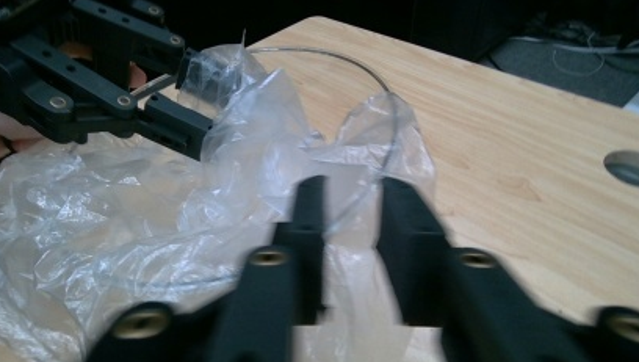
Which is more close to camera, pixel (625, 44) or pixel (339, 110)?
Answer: pixel (339, 110)
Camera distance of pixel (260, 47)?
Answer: about 59.2 cm
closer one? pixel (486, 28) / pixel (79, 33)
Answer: pixel (79, 33)
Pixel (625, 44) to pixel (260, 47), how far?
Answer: about 181.8 cm
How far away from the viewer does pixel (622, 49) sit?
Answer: about 152.8 cm
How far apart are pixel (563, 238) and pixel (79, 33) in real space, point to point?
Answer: about 35.4 cm
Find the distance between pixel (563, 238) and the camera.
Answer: about 26.9 cm
